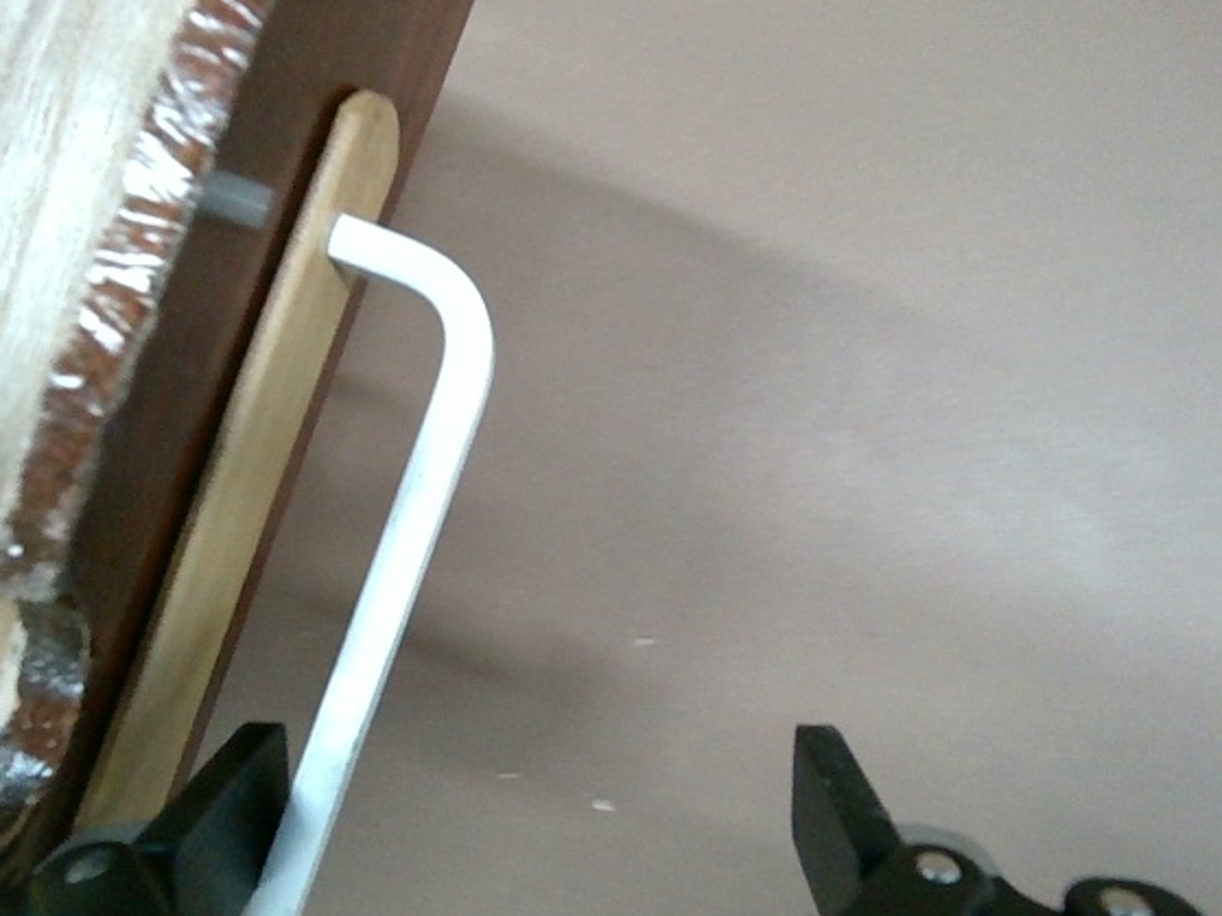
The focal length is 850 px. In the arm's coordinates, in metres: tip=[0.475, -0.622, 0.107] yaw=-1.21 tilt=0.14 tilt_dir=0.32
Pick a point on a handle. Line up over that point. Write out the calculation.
Handle: at (405, 549)
Spot straight below the gripper: (565, 656)
Offset right in the image ≈ -0.019 m
Offset up in the image ≈ 0.045 m
Image right, in the arm's axes = (cos(yaw), sin(yaw)) = (cos(-1.21), sin(-1.21)) = (0.353, -0.936)
Image up, in the arm's axes = (-sin(yaw), cos(yaw)) = (0.936, 0.353)
Move = offset right × image right + offset up × image up = -0.019 × (0.353, -0.936) + 0.045 × (0.936, 0.353) = (0.035, 0.034) m
Target = tip + move = (0.475, -0.622) + (0.035, 0.034) = (0.510, -0.588) m
Length of the move = √(0.035² + 0.034²) = 0.049 m
Lined up to begin with (within 0.02 m)? 0.049 ≥ 0.02, so no
